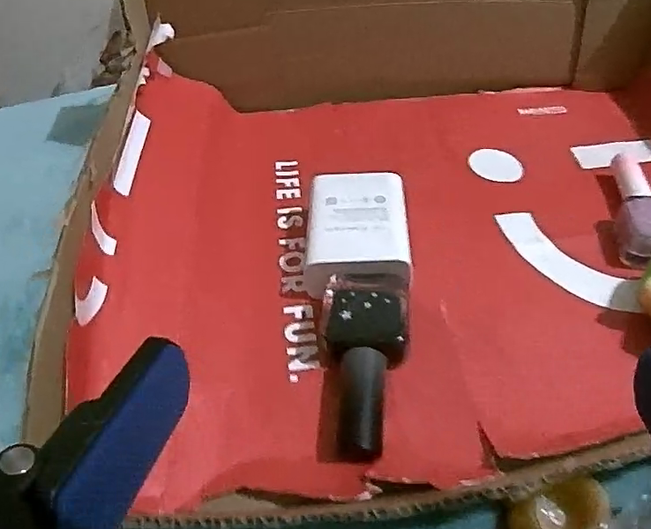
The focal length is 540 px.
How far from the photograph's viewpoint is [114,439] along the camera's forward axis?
8.6cm

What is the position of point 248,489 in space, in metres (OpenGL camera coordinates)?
(-0.029, -0.079, -0.179)

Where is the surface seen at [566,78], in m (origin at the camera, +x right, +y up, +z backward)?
(0.167, 0.128, -0.337)

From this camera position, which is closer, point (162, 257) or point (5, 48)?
point (162, 257)

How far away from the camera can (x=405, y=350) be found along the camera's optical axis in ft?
0.68

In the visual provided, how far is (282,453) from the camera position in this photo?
19.3 centimetres

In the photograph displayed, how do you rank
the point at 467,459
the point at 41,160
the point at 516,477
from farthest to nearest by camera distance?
the point at 41,160
the point at 467,459
the point at 516,477

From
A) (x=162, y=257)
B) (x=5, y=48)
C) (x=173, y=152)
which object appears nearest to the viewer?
(x=162, y=257)

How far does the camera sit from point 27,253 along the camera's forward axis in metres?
0.27

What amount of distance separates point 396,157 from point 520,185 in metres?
0.07

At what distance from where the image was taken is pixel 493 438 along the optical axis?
0.621ft

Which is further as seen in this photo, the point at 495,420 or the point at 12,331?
the point at 12,331

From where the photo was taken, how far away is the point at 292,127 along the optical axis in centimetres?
33.1

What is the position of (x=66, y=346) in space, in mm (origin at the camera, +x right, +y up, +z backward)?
(-85, -28, -163)

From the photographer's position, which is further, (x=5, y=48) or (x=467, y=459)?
(x=5, y=48)

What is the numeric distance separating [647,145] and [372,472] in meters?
0.27

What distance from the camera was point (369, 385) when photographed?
0.633ft

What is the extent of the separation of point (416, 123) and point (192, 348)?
19.6cm

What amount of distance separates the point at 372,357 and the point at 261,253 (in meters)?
0.09

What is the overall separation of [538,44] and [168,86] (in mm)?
239

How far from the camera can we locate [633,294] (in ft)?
0.75

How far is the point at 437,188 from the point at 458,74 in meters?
0.10

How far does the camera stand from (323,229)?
23.4 cm
